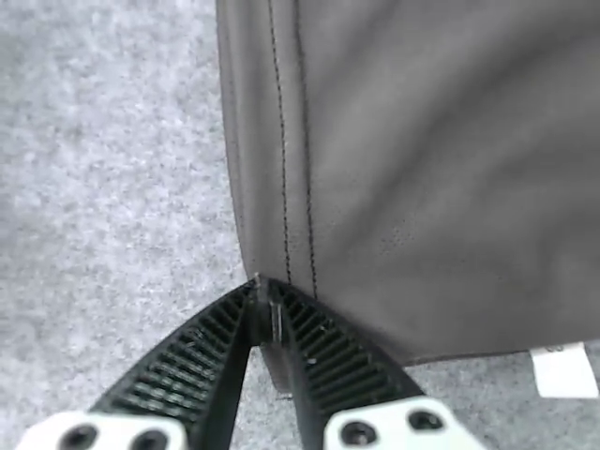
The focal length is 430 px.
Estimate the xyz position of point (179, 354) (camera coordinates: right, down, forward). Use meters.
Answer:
(-0.024, 0.029, 0.094)

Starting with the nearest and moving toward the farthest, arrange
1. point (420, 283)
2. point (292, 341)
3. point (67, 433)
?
point (67, 433) → point (292, 341) → point (420, 283)

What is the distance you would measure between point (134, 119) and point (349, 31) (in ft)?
0.21

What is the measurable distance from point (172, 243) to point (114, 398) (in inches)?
2.08

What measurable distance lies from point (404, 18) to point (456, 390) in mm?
111

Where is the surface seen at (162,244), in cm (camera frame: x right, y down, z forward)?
(-3.8, 0.7, 12.7)

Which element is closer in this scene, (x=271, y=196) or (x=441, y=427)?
(x=441, y=427)

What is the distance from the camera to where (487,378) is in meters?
0.14

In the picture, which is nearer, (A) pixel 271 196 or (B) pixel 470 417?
(A) pixel 271 196

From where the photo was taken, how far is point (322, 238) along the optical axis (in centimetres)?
11.7

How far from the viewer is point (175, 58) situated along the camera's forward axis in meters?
0.12

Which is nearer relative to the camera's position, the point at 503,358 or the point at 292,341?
the point at 292,341

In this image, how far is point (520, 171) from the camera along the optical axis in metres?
0.12

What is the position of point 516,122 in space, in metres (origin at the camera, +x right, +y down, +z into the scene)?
(0.060, -0.026, 0.113)

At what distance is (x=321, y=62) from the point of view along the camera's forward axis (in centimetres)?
11.1

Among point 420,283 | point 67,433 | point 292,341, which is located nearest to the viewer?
point 67,433

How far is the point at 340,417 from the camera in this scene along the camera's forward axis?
0.240 ft

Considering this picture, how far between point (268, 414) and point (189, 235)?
0.205 ft

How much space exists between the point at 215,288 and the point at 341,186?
4.9cm

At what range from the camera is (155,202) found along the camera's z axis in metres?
0.12

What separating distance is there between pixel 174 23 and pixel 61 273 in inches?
3.12

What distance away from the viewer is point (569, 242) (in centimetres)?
11.7

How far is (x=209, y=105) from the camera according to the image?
120 millimetres
